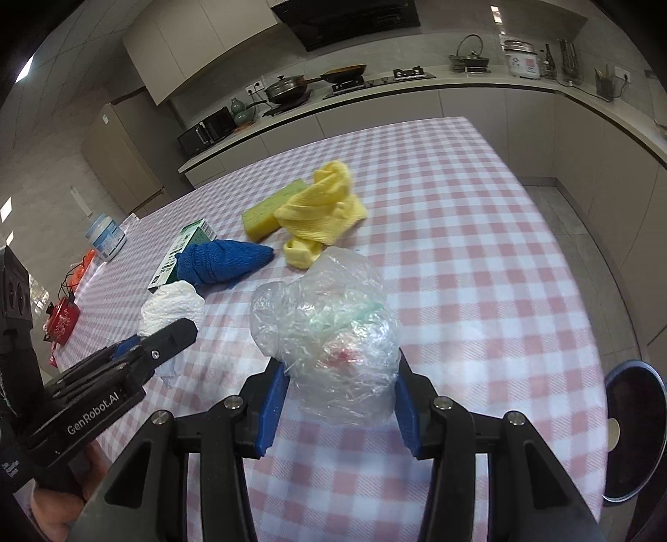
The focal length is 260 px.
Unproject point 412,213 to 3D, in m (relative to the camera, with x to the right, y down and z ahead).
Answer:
(0.078, -0.075, 0.244)

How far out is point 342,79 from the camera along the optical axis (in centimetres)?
129.6

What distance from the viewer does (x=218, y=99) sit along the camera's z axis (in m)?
1.711

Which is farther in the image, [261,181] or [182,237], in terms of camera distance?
[261,181]

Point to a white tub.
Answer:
[104,237]

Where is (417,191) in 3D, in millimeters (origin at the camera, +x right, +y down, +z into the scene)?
(93, -109, 266)

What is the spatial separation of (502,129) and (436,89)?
0.492 metres

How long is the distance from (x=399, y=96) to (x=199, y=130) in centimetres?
156.9

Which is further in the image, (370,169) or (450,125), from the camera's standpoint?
(450,125)

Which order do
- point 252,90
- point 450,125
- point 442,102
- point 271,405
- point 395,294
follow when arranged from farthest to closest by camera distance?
point 252,90 → point 442,102 → point 450,125 → point 395,294 → point 271,405

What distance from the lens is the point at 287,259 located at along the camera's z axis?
0.247 m

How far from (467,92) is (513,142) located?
467mm

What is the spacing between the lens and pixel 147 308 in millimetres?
134

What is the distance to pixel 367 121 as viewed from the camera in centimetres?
131.9

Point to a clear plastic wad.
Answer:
(329, 329)

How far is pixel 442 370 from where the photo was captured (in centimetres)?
14.2

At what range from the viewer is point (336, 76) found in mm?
1279

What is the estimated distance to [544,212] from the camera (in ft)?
3.910

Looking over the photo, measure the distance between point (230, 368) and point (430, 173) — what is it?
30.8cm
